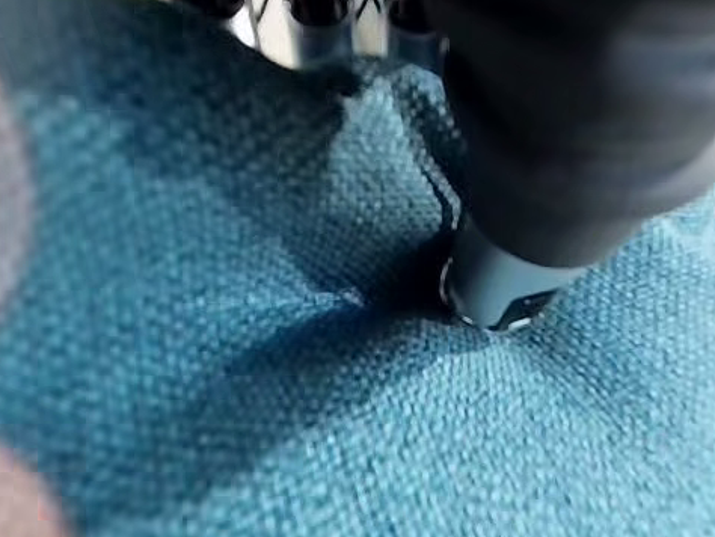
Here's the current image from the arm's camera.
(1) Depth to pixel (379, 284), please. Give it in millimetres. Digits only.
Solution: 90
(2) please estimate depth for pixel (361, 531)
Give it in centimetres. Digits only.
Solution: 7.1
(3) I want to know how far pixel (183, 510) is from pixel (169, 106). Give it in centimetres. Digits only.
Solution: 6.1
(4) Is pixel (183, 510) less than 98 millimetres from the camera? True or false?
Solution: True.
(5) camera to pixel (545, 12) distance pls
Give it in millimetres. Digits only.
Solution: 48
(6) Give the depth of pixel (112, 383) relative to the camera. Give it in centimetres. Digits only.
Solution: 7.3
